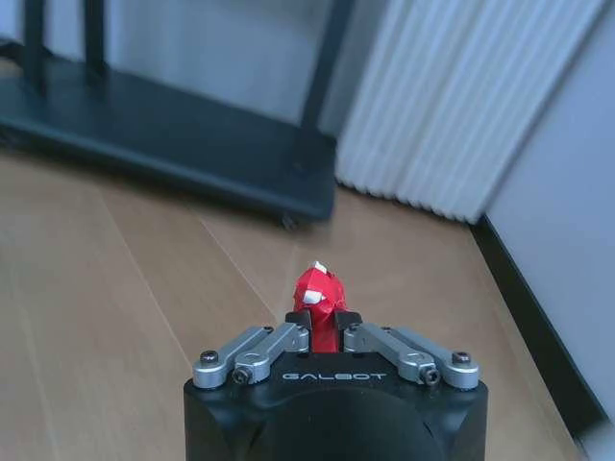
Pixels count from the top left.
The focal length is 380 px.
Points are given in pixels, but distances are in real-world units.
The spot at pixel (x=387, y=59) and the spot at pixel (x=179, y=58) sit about 47.0 cm from each other.
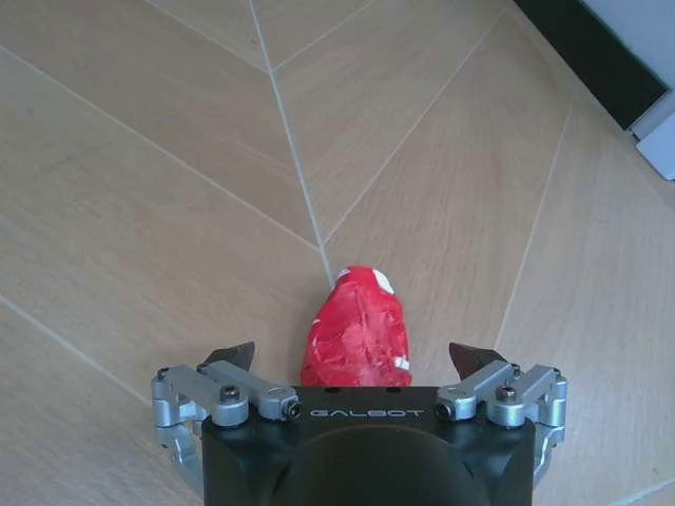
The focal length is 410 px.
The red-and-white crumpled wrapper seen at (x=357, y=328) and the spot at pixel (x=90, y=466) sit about 14.1 cm from each other.
